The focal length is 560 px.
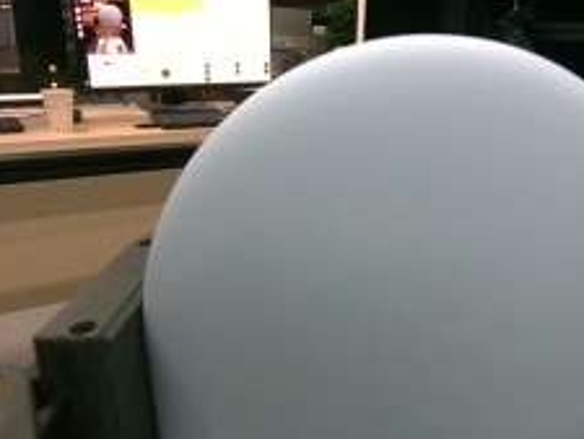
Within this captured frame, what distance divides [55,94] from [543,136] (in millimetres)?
1570

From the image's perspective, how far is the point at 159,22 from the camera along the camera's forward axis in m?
1.750

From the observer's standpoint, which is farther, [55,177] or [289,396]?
[55,177]

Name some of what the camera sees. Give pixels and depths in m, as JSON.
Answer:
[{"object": "hairbrush", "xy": [411, 297], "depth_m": 0.067}]

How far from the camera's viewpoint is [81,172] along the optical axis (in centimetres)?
96.1

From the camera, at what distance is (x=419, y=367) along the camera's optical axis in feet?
0.219

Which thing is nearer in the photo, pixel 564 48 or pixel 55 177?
pixel 55 177

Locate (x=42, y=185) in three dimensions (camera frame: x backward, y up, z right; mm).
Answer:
(-1432, 82, -597)

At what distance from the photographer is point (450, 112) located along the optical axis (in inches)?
2.78

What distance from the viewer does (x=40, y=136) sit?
4.388 ft

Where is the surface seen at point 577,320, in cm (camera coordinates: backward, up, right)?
(-6.6, -1.3, 3.5)

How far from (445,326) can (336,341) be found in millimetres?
13

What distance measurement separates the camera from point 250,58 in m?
1.927

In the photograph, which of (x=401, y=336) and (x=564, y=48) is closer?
(x=401, y=336)

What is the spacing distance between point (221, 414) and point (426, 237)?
0.035m

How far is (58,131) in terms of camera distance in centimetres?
143.4

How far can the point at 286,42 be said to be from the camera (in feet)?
17.756

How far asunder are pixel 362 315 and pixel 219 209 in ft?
0.075
